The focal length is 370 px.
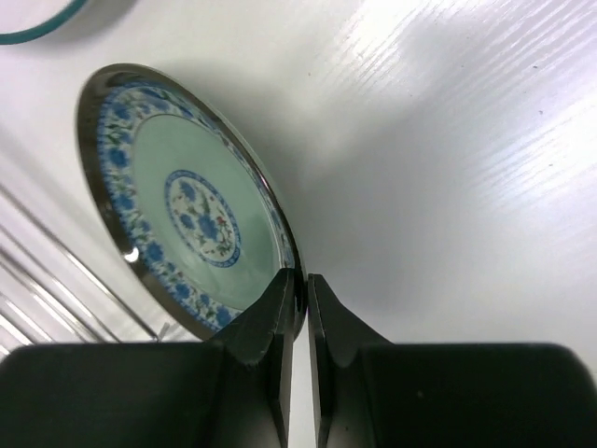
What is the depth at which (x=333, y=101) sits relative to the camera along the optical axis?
0.16 m

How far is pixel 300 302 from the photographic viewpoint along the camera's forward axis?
0.14 m

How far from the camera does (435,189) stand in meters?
0.16

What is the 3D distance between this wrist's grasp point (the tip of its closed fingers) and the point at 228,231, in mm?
47

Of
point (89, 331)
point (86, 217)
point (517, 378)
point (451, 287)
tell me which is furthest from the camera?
point (89, 331)

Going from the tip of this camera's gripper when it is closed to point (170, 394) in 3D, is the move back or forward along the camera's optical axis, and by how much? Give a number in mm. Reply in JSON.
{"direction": "back", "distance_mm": 117}

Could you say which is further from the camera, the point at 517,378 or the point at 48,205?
the point at 48,205

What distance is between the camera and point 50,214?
0.24 m

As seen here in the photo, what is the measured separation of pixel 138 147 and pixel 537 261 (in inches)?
7.38

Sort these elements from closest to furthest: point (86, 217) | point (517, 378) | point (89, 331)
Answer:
point (517, 378) → point (86, 217) → point (89, 331)

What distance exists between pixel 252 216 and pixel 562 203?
13.1 centimetres

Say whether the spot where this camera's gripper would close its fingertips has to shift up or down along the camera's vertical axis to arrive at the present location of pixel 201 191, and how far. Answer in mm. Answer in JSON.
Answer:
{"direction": "up", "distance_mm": 38}

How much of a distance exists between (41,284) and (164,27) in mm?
219

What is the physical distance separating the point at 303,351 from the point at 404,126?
14.6 cm

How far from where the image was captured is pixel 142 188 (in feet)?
0.59

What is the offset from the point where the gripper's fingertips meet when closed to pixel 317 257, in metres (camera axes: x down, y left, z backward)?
(-0.007, -0.009, -0.044)

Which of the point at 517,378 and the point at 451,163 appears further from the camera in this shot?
the point at 451,163

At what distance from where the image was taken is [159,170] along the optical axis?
0.17m

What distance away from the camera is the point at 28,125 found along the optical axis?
8.27 inches

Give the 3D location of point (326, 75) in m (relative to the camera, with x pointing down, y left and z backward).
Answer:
(-0.065, -0.009, -0.154)

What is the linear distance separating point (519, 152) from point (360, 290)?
0.324ft

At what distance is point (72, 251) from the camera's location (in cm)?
24.8

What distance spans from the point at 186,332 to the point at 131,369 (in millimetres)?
235

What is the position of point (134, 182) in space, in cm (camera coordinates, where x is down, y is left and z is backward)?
(-2.3, 8.4, -17.9)

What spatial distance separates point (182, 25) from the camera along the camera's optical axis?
0.529ft

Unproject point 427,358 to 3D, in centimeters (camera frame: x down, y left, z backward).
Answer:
(1.2, -1.1, -3.3)
